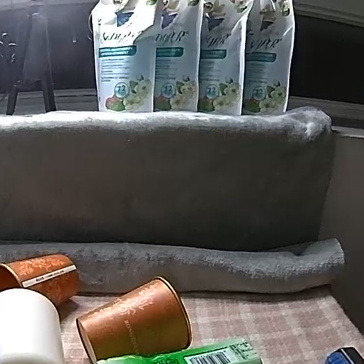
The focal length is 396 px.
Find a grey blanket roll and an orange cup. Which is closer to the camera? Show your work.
Grey blanket roll: at (155, 267), depth ≈ 43.8 cm
Orange cup: at (135, 320), depth ≈ 31.5 cm
Compare the depths: 31.5 < 43.8
Closer: orange cup
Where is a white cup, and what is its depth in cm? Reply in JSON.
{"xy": [26, 354], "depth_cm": 25.1}
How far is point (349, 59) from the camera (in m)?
1.120
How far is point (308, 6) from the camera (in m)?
1.030
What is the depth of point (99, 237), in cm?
47.7
